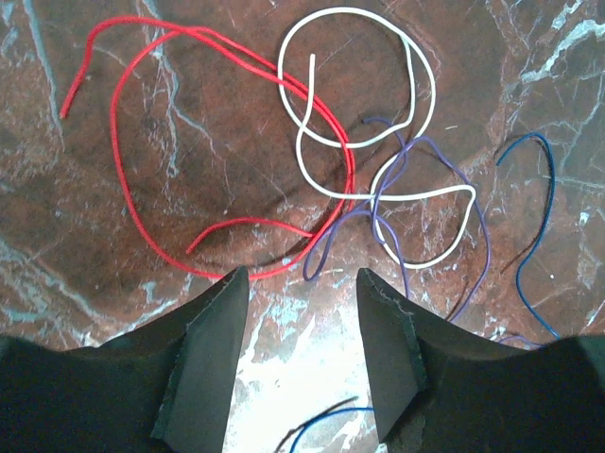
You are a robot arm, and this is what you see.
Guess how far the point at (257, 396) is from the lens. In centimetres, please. 17.8
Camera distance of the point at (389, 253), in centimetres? 19.8
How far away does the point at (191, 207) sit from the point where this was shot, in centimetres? 15.9
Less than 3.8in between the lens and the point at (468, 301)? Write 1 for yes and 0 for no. 0
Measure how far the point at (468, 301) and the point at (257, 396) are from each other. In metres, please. 0.138
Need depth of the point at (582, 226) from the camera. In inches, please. 10.5
